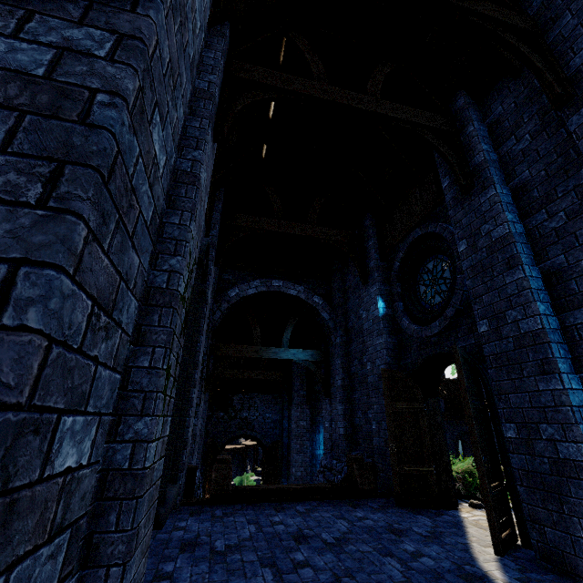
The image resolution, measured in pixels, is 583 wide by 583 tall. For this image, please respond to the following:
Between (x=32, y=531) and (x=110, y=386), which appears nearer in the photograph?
(x=32, y=531)

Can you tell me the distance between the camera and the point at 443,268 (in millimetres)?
6484

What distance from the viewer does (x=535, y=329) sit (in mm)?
3824

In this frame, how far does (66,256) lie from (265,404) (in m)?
18.6

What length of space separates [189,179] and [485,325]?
187 inches

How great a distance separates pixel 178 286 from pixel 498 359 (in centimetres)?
451

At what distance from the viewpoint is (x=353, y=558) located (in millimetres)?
3529

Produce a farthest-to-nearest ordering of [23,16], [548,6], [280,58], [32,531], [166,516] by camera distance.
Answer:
[280,58] → [548,6] → [166,516] → [23,16] → [32,531]

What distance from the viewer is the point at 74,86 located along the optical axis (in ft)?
3.56

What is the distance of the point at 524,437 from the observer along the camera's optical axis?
381cm

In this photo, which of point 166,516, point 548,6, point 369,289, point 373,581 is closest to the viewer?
point 373,581

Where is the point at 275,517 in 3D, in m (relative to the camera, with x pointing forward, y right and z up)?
(4.96, -0.27, -3.85)

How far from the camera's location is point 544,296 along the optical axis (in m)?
3.96

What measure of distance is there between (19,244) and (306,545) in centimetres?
477

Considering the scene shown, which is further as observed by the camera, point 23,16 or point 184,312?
point 184,312

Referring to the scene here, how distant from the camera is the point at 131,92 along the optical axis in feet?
3.88

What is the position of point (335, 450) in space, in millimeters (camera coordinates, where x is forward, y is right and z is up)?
(9578, 1452, -5223)

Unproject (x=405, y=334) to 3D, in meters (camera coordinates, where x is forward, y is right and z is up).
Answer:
(7.19, 2.82, -1.07)

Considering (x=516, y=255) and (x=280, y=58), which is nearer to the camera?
(x=516, y=255)

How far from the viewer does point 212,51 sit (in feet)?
14.3

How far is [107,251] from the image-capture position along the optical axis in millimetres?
1126

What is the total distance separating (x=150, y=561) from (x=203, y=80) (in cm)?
611

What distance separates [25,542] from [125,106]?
1.45m
